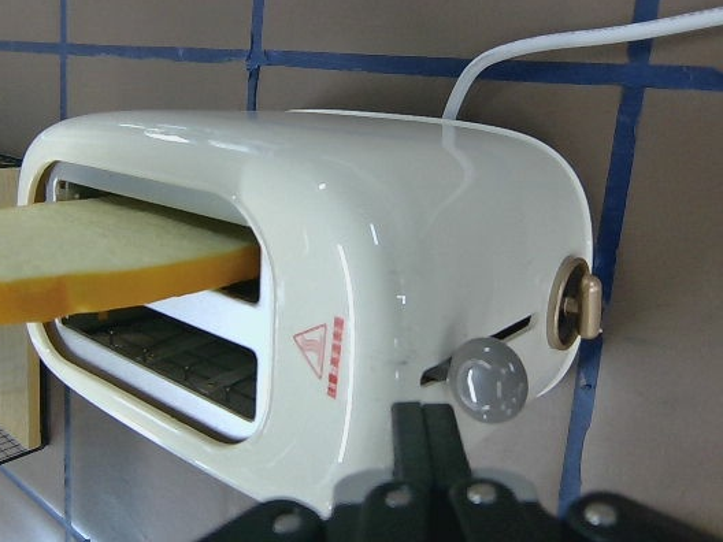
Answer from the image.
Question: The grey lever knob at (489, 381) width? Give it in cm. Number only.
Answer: 2.3

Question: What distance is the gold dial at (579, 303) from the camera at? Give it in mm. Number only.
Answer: 258

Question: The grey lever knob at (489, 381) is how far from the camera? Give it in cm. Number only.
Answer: 17.6

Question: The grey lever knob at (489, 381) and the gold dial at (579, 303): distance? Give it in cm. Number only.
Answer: 9.7

